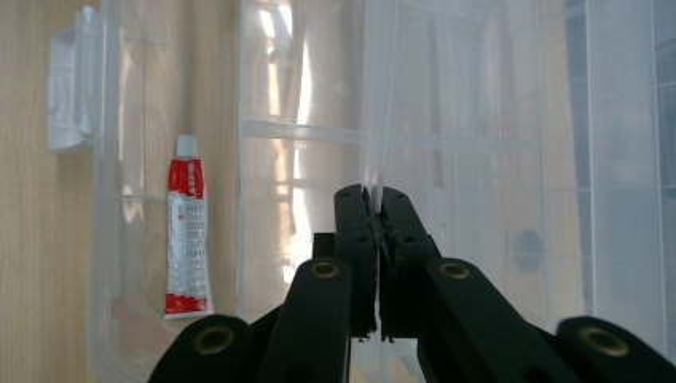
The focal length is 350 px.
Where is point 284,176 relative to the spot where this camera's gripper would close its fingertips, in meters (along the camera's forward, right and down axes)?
(0.170, -0.052, -0.019)

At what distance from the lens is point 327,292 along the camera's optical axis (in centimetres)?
6.8

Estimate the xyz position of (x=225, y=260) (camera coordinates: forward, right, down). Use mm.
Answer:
(275, -89, 55)

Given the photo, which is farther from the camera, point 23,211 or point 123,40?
point 123,40

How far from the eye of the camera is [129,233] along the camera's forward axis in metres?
0.25

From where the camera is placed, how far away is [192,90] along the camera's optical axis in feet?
0.90

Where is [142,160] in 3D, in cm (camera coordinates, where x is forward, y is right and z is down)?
(25.7, -14.5, -2.3)

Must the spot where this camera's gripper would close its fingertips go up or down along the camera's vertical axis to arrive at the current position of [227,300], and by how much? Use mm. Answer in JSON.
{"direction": "down", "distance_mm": 80}

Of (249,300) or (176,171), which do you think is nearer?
(176,171)

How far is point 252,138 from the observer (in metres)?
0.28

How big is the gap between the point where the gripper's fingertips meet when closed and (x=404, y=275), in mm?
36

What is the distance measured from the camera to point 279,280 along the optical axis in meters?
0.28

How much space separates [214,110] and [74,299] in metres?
0.17

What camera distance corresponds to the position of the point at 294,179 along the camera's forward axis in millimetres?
282

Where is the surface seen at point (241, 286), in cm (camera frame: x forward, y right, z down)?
(27.6, -7.7, 7.6)

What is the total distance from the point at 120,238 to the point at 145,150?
67 mm

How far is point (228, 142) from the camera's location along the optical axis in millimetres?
282

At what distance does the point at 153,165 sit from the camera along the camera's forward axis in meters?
0.26

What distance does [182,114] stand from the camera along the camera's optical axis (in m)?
0.27

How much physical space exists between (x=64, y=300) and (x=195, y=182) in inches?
4.61

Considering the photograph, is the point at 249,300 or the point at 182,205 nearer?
the point at 182,205

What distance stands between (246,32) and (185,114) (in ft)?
0.28

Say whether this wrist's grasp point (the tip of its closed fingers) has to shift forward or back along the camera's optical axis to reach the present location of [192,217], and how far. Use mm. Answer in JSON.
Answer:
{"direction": "forward", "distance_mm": 141}

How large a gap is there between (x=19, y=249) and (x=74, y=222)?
0.110ft

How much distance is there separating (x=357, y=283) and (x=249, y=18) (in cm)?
27.1
